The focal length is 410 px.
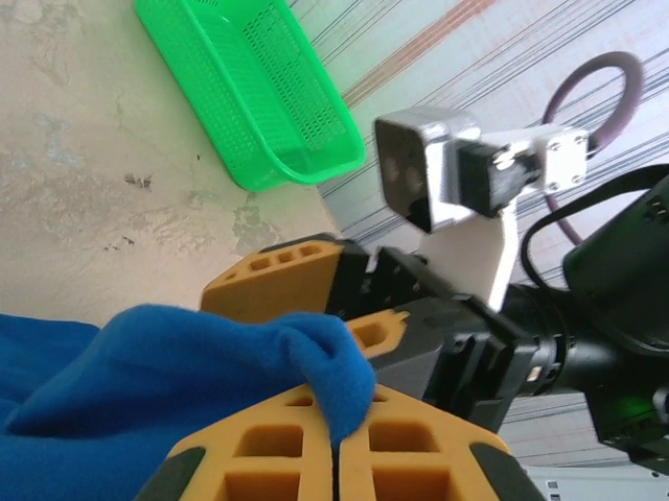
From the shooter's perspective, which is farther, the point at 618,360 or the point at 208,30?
the point at 208,30

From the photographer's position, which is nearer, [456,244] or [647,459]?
[456,244]

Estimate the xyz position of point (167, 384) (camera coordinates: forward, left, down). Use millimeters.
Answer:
(109, 44, 37)

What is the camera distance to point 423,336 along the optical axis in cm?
12.7

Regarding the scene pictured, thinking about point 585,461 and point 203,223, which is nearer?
point 203,223

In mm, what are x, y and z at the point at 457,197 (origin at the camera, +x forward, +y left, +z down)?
(149, -46, -18)

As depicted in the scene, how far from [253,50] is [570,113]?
508 mm

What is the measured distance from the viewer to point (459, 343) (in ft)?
0.440

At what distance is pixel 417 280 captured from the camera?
167mm

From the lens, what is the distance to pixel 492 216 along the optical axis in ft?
0.471

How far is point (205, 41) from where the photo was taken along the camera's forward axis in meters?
0.456

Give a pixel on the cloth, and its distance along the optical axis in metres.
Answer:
(157, 381), 0.109 metres

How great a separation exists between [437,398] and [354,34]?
2.176 ft

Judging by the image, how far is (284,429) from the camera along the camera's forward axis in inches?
2.81

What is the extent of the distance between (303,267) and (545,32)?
569 millimetres

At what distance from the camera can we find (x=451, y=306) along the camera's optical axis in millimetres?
146

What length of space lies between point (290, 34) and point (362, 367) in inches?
27.58

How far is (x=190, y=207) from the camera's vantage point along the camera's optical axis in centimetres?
47.5
